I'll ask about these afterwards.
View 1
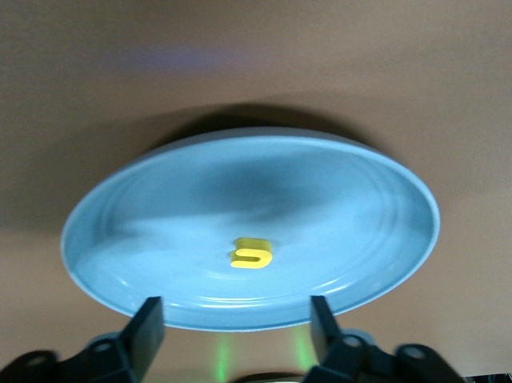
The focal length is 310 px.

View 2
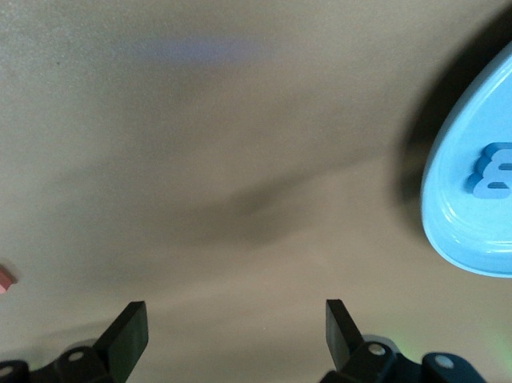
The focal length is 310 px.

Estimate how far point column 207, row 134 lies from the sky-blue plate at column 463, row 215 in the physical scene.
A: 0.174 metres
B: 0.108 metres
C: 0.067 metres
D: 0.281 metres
A

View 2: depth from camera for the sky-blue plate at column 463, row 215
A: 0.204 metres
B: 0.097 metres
A

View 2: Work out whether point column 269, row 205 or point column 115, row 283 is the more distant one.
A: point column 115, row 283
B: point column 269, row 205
A

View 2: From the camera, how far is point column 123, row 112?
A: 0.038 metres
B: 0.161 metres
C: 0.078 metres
B

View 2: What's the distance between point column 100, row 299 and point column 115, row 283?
0.028 metres

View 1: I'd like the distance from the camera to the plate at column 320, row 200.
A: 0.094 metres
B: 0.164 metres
B

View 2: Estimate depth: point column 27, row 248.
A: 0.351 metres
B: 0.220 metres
B

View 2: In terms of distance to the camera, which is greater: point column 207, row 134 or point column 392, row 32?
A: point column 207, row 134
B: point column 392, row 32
A

